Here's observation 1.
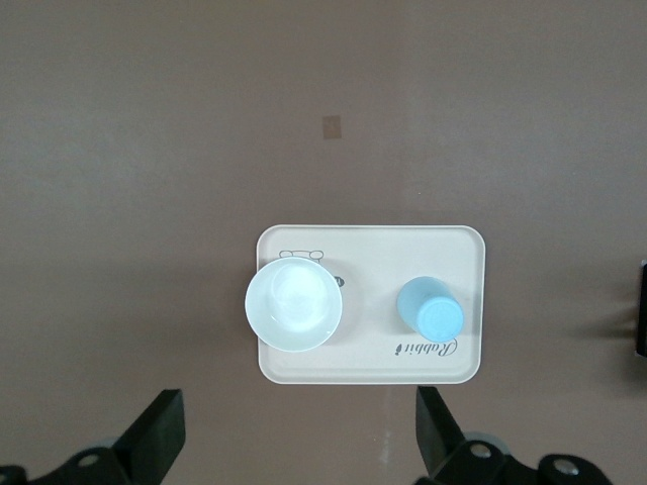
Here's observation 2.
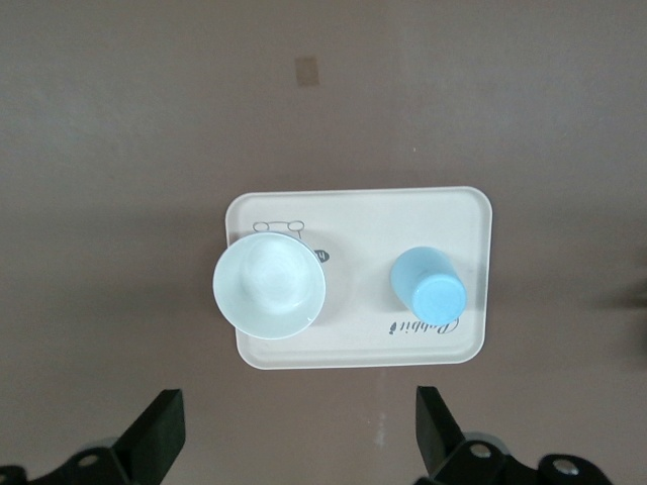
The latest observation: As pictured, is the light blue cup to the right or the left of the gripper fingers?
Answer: Right.
